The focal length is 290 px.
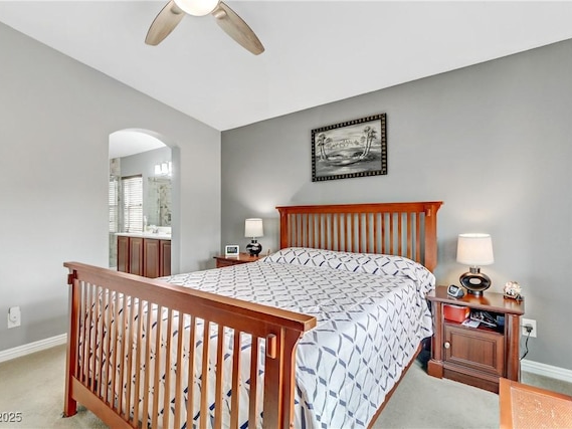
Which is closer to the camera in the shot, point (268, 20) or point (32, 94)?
point (268, 20)

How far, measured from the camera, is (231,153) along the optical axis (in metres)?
4.27

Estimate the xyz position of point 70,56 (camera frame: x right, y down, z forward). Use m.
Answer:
(-2.14, -1.57, 2.88)

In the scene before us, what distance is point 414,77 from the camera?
270 cm

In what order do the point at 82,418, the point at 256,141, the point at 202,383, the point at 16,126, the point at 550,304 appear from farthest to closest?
the point at 256,141 > the point at 16,126 > the point at 550,304 > the point at 82,418 > the point at 202,383

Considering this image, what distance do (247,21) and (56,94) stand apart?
2046mm

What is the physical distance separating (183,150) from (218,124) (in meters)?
0.66

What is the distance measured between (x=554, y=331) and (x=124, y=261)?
19.0 feet

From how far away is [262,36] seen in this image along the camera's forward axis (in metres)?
2.36

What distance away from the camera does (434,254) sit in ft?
8.32

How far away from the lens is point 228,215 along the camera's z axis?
14.2 feet

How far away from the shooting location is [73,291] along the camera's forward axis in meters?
1.78

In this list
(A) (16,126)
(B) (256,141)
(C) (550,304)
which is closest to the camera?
(C) (550,304)

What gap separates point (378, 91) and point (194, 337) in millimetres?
2847

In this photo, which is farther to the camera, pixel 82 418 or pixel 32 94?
pixel 32 94

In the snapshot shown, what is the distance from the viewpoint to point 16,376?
2.22 meters

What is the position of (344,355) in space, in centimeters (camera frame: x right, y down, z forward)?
(24, 58, 119)

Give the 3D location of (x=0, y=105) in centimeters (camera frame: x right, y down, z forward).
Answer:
(-245, -93, 249)

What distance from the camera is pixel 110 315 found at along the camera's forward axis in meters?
1.52

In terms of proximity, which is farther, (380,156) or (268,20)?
(380,156)

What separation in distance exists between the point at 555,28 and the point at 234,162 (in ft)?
11.4

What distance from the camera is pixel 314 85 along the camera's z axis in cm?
294

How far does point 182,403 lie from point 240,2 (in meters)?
2.44
